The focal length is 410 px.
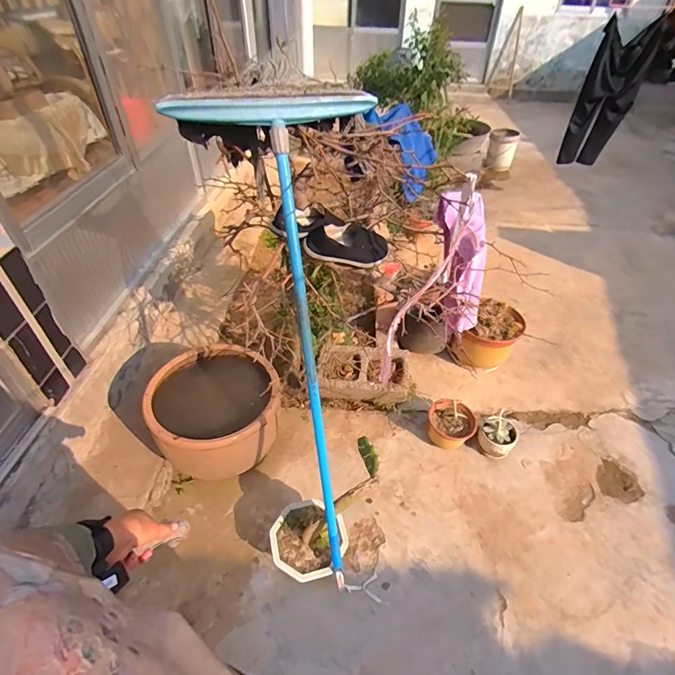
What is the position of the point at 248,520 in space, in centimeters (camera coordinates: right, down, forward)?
(-28.8, 60.2, 132.4)

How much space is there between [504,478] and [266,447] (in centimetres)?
87.4

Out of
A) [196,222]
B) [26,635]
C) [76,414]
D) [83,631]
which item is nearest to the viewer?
[26,635]

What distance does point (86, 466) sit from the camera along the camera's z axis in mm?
1386

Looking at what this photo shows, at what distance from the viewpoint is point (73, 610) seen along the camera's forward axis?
22.9 cm

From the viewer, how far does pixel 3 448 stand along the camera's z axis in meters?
1.181

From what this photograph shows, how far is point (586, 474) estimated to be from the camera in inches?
57.75

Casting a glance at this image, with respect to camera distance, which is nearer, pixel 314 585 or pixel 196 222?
pixel 314 585

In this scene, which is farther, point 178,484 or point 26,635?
point 178,484

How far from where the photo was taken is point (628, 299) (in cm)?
215.5

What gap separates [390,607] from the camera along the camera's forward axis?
113.0 centimetres

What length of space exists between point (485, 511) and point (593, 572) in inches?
13.69

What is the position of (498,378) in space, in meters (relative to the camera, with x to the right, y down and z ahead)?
(0.724, 0.187, 1.798)

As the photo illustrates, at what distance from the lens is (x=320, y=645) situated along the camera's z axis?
1.072 meters

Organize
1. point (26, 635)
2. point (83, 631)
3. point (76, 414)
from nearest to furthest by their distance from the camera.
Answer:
point (26, 635)
point (83, 631)
point (76, 414)

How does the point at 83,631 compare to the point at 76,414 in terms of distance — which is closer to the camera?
the point at 83,631

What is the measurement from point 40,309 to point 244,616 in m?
1.095

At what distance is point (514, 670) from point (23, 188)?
9.602 feet

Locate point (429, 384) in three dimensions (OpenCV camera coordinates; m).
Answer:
(0.394, 0.203, 1.711)

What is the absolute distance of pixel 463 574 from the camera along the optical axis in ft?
3.994

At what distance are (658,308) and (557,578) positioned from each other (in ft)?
5.369

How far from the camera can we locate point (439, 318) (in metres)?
1.081

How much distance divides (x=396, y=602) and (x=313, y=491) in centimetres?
44.2
